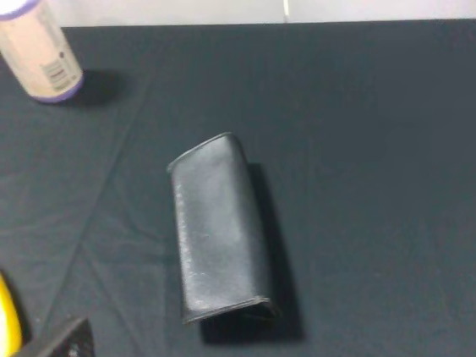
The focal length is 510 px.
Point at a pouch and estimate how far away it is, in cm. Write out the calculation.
Position in the image: (221, 229)
Edges: (176, 232), (261, 223)
Size in the image = √((261 - 176)² + (232 - 223)²) = 85 px
True size ≈ 7.0 cm
Distance = focal length × true size / size in the image = 510 × 7.0 / 85 = 42.0 cm
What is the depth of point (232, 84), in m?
0.573
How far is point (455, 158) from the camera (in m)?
0.472
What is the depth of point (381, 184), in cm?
45.9
